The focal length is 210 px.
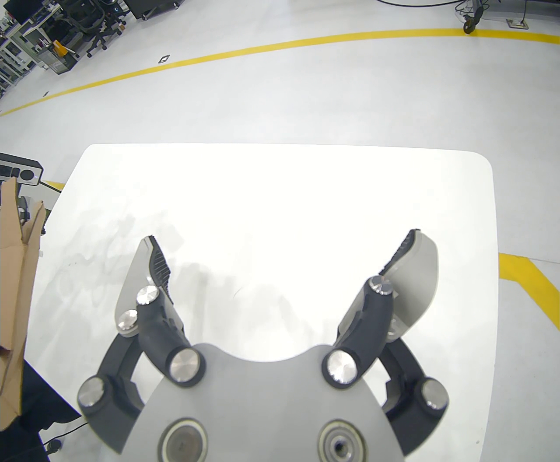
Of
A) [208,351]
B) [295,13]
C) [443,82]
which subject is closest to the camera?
[208,351]

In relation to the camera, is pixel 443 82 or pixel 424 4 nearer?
pixel 443 82

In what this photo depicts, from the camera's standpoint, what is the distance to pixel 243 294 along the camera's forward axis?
33.7 cm

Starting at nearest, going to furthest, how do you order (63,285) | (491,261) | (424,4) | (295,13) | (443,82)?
(491,261), (63,285), (443,82), (424,4), (295,13)

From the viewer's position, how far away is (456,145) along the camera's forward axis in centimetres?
91.8

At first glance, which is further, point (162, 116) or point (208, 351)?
point (162, 116)

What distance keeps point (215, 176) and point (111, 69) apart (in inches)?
120.97

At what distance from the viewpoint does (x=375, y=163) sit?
1.138ft

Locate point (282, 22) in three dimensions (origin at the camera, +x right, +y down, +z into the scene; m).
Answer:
(0.096, -1.740, 1.737)

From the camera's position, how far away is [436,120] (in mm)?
993

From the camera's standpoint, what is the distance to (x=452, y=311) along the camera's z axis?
0.814ft

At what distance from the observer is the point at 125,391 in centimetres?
6.7

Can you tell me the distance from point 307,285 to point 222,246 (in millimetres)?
165

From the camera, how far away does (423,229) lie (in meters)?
0.291

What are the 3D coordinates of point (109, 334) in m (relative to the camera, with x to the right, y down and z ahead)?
(-0.313, 0.219, 0.383)

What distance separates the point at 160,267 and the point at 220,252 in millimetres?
279

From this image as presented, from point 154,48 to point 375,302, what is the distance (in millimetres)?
3216

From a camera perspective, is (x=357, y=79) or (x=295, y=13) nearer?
(x=357, y=79)

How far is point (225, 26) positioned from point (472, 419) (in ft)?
9.439

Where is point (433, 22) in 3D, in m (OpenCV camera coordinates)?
(1.108, -1.358, 1.257)

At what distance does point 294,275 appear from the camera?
32.4 cm

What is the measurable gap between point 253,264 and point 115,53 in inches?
142.97

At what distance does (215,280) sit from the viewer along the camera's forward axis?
0.360 meters
